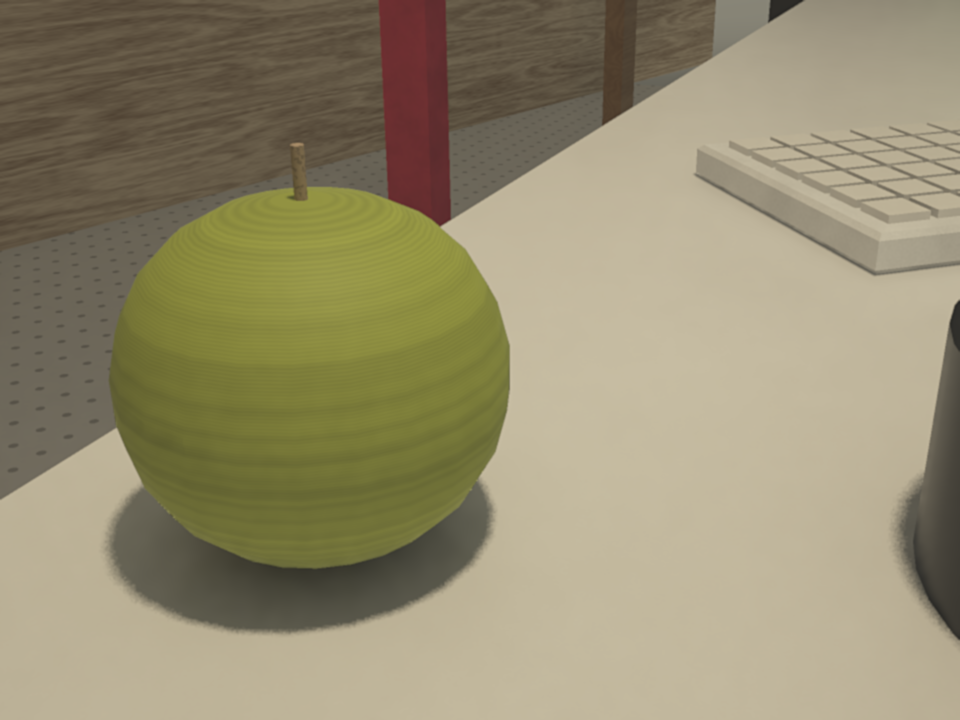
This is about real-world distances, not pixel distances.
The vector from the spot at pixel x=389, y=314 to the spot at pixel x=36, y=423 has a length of 188.7cm.
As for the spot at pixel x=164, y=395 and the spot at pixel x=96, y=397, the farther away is the spot at pixel x=96, y=397.
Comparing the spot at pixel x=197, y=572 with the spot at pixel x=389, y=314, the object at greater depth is the spot at pixel x=197, y=572.
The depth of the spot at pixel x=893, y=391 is 29.7cm.
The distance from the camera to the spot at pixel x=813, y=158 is 45.2cm.
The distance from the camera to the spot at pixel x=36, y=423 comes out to 193.2cm.
